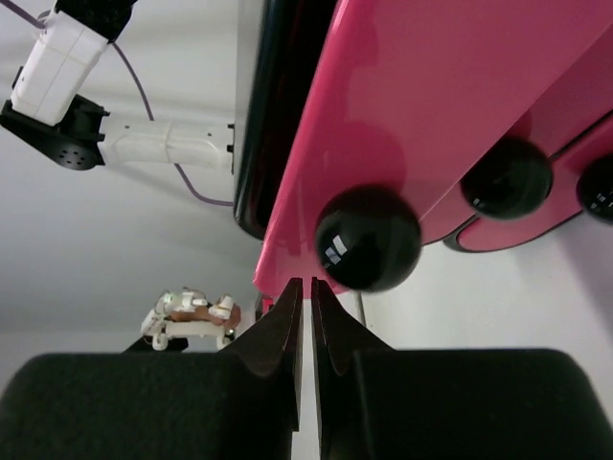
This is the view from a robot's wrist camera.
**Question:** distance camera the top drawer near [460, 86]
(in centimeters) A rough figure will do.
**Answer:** about 8 cm

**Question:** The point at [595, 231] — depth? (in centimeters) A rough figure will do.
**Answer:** about 19 cm

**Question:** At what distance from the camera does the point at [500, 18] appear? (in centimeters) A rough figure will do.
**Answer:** about 7 cm

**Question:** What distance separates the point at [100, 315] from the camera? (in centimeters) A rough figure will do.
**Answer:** about 211 cm

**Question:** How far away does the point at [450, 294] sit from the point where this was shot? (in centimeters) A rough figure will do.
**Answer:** about 31 cm

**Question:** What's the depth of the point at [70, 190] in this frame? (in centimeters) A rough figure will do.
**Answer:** about 124 cm

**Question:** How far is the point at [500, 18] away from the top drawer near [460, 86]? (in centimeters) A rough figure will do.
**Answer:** about 2 cm

